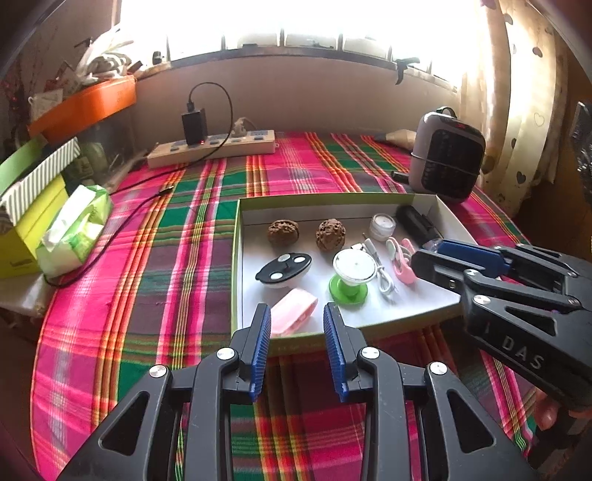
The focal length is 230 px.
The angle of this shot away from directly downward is 46°.
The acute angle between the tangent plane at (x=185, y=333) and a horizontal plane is 0°.
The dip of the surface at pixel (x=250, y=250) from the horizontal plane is 1°.
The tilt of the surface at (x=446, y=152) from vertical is 6°.
